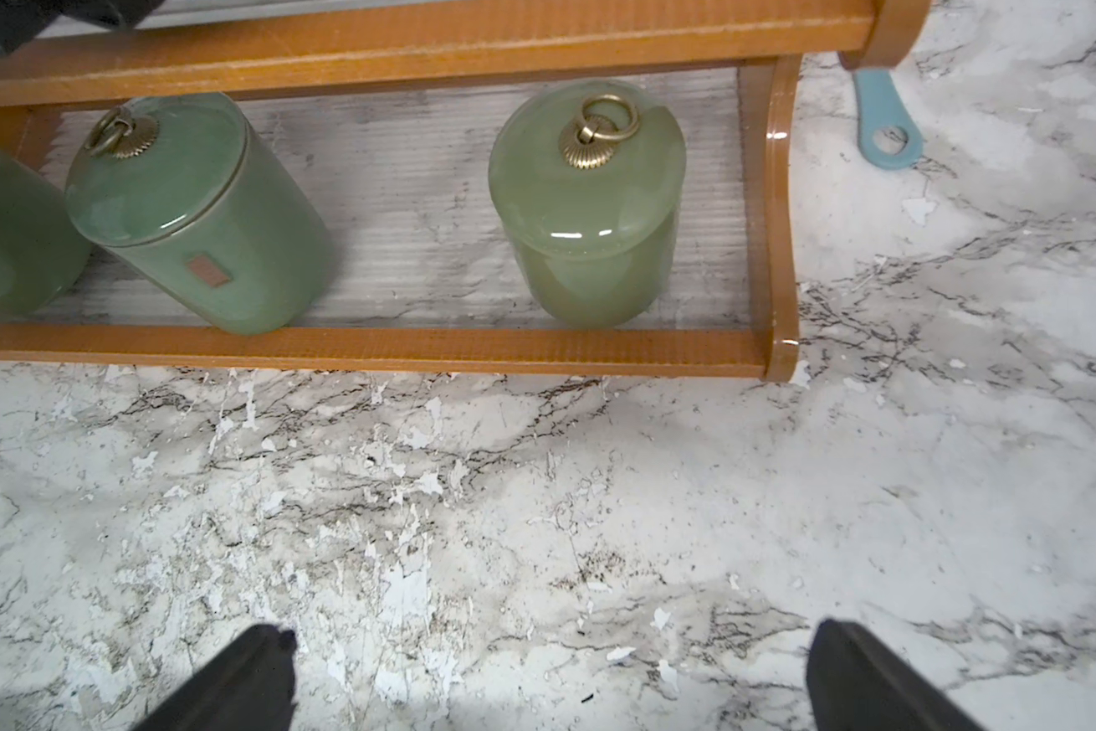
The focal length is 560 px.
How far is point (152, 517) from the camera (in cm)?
29.4
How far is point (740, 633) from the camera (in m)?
0.237
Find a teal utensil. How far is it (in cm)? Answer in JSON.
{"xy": [881, 111], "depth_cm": 30.7}
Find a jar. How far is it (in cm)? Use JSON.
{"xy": [586, 164], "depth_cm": 20.4}
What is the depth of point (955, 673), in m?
0.222
